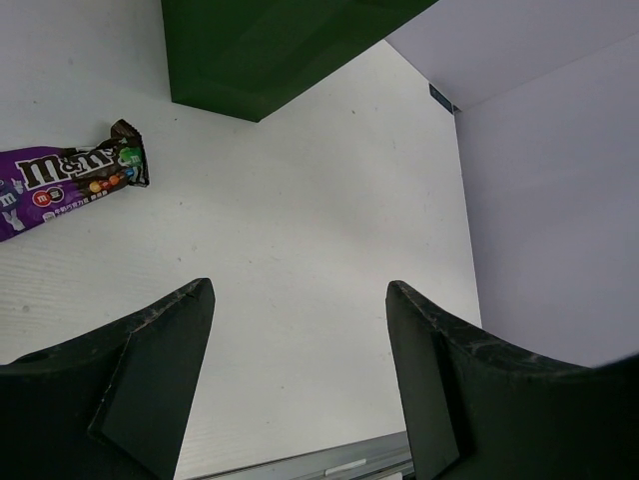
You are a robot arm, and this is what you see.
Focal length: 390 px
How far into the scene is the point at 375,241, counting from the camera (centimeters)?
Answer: That's 59.8 centimeters.
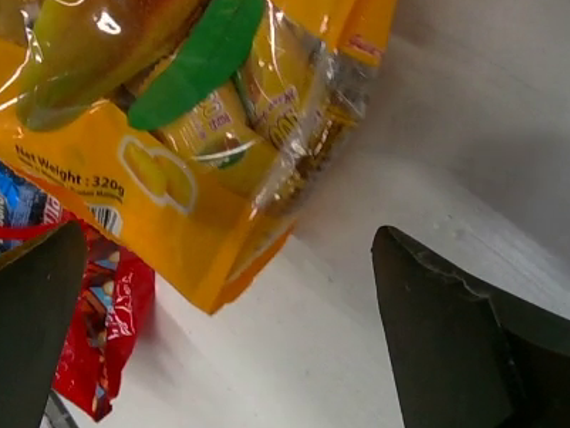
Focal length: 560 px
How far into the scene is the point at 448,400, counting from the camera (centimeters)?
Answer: That's 10.0 centimeters.
